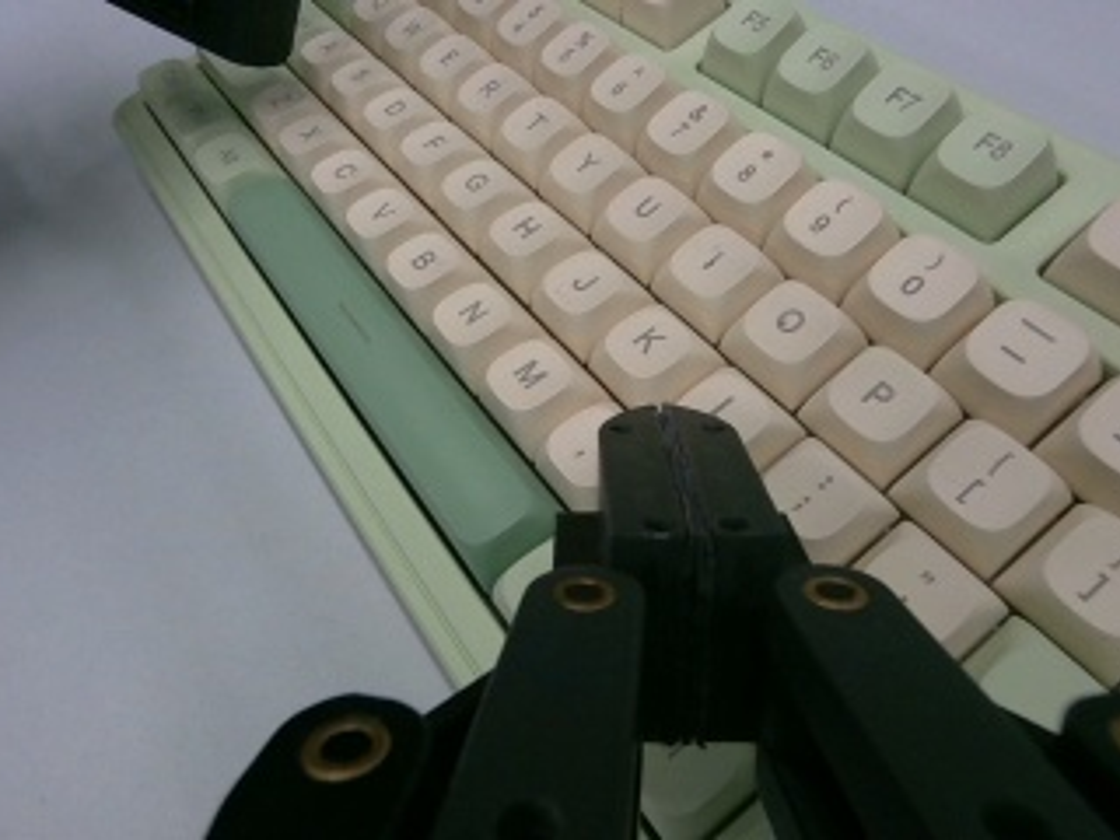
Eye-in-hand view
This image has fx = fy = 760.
Question: The green space bar doesn't move. Which direction in the frame, up or down, does the keyboard at column 547, row 215 have to travel to reach it?
Answer: down

Question: Is the green space bar too wide to fit between gripper fingers opened all the way to 3 cm? (yes/no)
Answer: no

